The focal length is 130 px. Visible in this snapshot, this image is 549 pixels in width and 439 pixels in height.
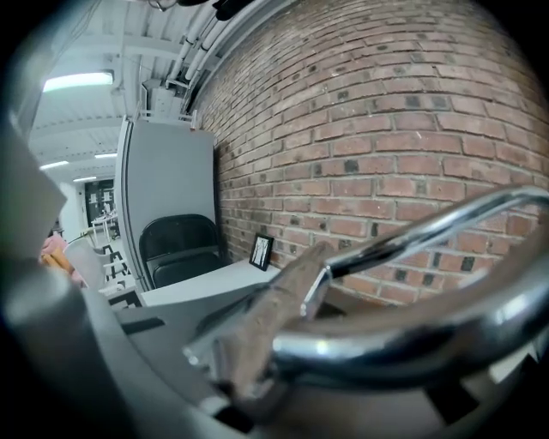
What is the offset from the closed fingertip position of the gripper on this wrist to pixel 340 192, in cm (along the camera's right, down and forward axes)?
(19.0, -13.0, 24.9)

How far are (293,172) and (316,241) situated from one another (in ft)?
0.842

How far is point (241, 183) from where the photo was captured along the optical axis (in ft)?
2.219

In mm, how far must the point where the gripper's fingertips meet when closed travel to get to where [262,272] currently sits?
468

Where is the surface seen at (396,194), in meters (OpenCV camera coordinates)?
(0.299, -0.062, 0.255)

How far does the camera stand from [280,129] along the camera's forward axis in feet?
1.501

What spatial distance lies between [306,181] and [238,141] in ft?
1.668

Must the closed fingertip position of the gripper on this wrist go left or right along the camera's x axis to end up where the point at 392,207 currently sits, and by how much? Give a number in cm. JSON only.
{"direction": "right", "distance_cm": 30.0}

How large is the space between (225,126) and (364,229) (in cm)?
99.3

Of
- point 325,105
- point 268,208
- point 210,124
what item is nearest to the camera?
point 325,105

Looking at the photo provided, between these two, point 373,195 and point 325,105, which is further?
point 325,105

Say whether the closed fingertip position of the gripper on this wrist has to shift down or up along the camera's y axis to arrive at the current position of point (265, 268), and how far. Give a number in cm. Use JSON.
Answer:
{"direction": "down", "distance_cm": 16.7}

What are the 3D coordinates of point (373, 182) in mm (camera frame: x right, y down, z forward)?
(253, -97, 291)

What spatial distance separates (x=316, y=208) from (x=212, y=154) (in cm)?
73.1

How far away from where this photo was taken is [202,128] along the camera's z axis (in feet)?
3.490

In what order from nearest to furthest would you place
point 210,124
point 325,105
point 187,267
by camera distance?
point 325,105 → point 187,267 → point 210,124

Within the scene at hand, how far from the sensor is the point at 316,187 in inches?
15.86

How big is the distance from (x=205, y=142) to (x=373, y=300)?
43.54 inches

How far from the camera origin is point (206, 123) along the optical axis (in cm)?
97.8

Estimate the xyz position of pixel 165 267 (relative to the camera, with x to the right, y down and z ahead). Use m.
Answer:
(-0.594, 0.256, 0.532)

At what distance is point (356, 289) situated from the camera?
346 mm

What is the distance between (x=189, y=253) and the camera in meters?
0.629

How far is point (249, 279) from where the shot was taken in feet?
1.573

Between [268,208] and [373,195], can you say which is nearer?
[373,195]

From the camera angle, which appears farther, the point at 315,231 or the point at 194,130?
the point at 194,130

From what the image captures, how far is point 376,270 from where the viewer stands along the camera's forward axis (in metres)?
0.306

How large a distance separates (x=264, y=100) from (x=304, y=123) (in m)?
0.299
